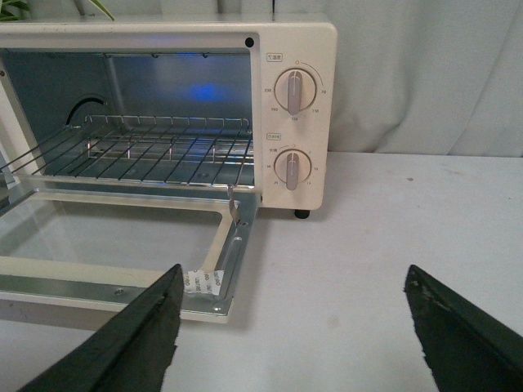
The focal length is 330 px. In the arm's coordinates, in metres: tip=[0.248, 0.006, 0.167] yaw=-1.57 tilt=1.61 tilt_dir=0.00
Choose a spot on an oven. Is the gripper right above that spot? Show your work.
Oven: pixel (302, 49)
Spot straight below the gripper: below the image
Error right in the image ≈ 0.025 m
Error up in the image ≈ 0.213 m
Image right, in the arm's axes = (cos(yaw), sin(yaw)) = (cos(-1.57), sin(-1.57)) = (0.001, -1.000)
Image up, in the arm's axes = (-sin(yaw), cos(yaw)) = (1.000, 0.001)
Move = error right · image right + error up · image up = 0.025 · (0.001, -1.000) + 0.213 · (1.000, 0.001) = (0.213, -0.025) m
Target = tip + move = (0.248, 0.006) + (0.213, -0.025) = (0.461, -0.019) m
Length of the move = √(0.213² + (-0.025)²) = 0.214 m
Lined up (within 0.02 m)? 0.214 ≥ 0.02, so no
